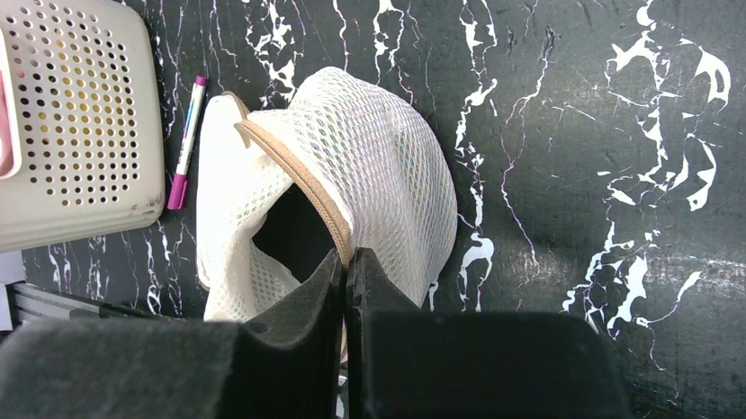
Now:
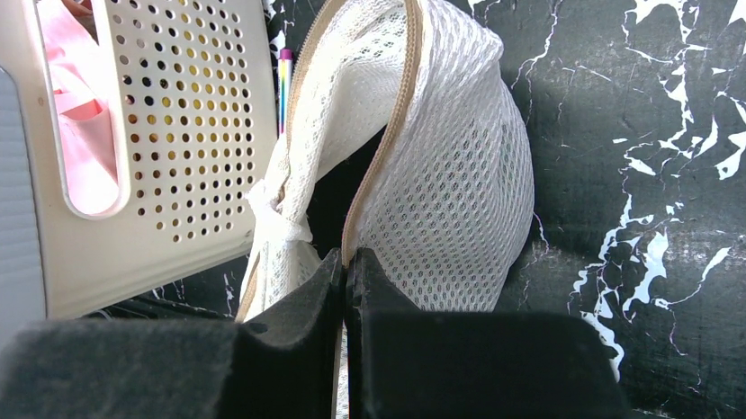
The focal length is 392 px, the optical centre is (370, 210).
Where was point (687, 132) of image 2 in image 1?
[662, 168]
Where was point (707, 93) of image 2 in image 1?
[678, 134]
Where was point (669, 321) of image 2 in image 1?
[649, 338]
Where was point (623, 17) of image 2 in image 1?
[605, 65]
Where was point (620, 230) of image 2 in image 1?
[604, 254]
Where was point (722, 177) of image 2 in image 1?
[692, 208]
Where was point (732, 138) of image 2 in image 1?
[700, 174]
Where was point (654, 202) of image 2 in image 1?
[634, 229]
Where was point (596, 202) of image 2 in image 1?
[582, 228]
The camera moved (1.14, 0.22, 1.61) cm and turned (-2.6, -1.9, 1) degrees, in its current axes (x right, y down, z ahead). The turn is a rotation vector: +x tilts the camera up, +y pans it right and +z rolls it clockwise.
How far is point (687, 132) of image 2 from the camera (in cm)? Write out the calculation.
In image 1: (662, 168)
Lens distortion: small
Without the rotation = (662, 168) rotated by (2.6, 1.9, -1) degrees = (684, 143)
Disparity in y = 143 - 132 = 11 px
Pixels from centre = 143 - 210 = -67 px
Depth = (focal length * move down - pixels from centre * move ahead) / disparity = (392 * 0.22 - (-67) * 1.61) / 11 = (86.24 - (-107.87)) / 11 = 194.11 / 11 = 17.6 cm
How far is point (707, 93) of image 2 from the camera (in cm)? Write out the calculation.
In image 1: (678, 134)
Lens distortion: small
Without the rotation = (678, 134) rotated by (2.6, 1.9, -1) degrees = (701, 107)
Disparity in y = 107 - 93 = 14 px
Pixels from centre = 107 - 210 = -103 px
Depth = (focal length * move down - pixels from centre * move ahead) / disparity = (392 * 0.22 - (-103) * 1.61) / 14 = (86.24 - (-165.83)) / 14 = 252.07 / 14 = 18.0 cm
